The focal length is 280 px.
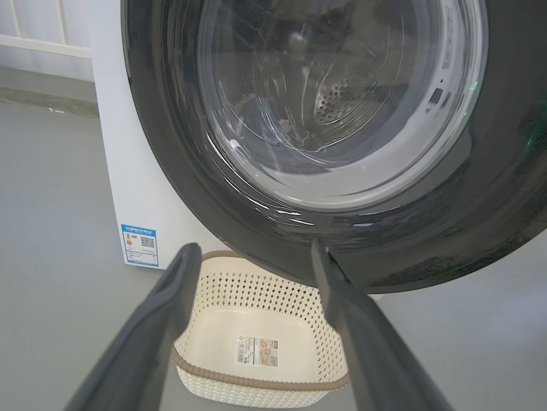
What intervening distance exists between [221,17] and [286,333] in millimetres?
522

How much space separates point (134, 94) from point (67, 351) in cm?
41.1

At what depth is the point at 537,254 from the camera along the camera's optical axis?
0.97 m

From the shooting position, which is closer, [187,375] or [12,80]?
[187,375]

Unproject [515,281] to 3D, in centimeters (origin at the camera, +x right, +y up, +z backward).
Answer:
(71.0, -22.2, -82.2)

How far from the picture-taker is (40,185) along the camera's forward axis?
2.211ft

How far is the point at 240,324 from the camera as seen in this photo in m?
0.53

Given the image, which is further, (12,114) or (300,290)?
(12,114)

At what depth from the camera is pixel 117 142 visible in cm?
39.8

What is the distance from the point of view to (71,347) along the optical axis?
0.43 m

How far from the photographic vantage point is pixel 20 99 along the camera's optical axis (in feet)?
2.95

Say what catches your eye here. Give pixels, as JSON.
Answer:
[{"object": "door", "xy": [333, 115]}]

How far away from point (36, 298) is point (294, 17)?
0.62 m

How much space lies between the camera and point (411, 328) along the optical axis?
1.991 feet

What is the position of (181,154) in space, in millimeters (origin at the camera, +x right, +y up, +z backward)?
(-128, 70, -377)

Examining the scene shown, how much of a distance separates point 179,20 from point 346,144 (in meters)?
0.28

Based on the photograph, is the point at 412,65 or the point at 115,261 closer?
the point at 412,65

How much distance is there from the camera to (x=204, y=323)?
0.51 metres
